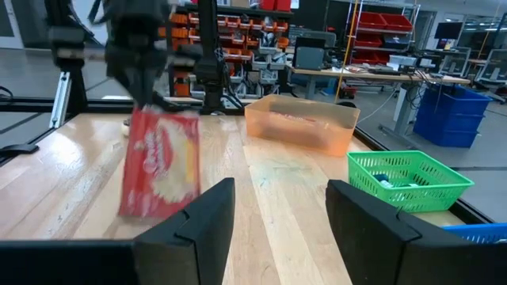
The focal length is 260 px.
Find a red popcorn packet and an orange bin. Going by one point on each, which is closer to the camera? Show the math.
Red popcorn packet: pixel (161, 188), depth ~ 33.0 cm
Orange bin: pixel (310, 123), depth ~ 55.4 cm
Depths: 33.0 < 55.4
Closer to the camera: red popcorn packet
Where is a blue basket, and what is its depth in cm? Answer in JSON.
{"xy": [460, 101], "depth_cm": 255.3}
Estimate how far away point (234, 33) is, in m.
2.32
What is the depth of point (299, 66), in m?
2.36
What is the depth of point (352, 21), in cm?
314.6
